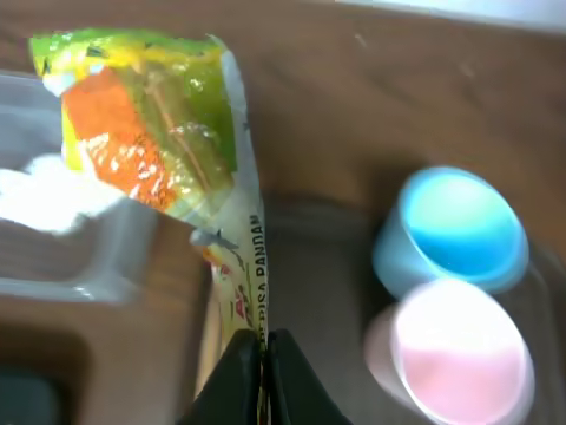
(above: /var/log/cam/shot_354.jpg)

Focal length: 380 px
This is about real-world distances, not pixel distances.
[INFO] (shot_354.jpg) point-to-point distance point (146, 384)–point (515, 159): 37.9 cm
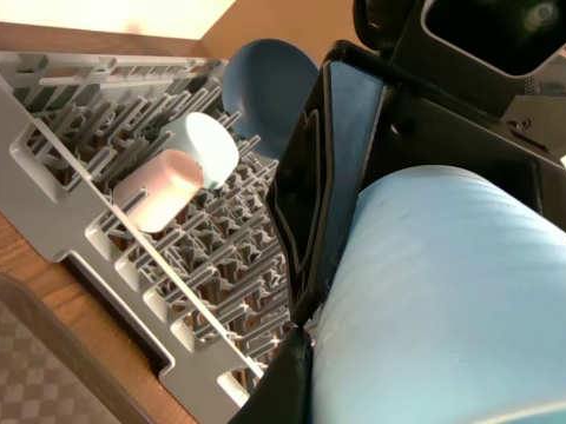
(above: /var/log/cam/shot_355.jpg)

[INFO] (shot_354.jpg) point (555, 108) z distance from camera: 40.5 cm
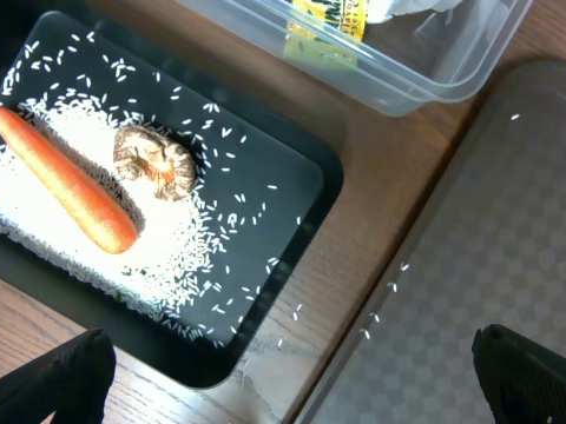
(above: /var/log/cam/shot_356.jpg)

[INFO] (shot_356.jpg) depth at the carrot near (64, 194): 26.7 cm
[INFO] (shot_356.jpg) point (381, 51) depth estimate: 28.6 cm
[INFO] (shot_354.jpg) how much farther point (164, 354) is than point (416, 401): 7.3 cm
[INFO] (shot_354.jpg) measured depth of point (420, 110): 38.3 cm
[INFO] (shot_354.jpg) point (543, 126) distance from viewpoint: 39.4 cm
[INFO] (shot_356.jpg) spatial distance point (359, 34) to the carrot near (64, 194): 23.1 cm
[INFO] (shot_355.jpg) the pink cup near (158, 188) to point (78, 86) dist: 16.6 cm
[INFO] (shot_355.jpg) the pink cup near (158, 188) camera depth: 43.2 cm
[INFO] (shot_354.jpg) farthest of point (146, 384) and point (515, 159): Point (515, 159)
